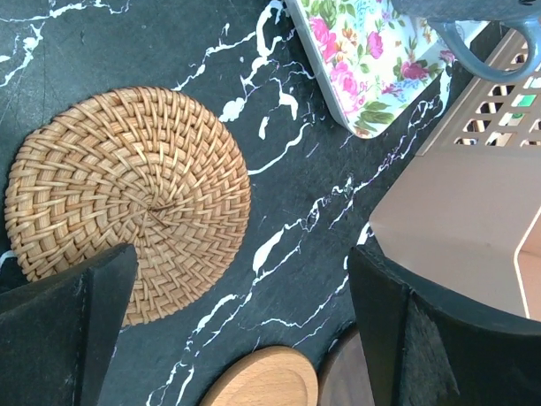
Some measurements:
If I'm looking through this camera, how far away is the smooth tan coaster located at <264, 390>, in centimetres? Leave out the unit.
21.3
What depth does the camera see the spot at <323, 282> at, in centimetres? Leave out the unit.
23.9
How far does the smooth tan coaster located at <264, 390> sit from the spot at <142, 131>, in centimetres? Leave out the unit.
15.5
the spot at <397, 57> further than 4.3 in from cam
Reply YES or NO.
YES
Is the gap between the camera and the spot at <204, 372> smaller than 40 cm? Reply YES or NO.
YES
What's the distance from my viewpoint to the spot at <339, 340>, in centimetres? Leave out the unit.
25.5
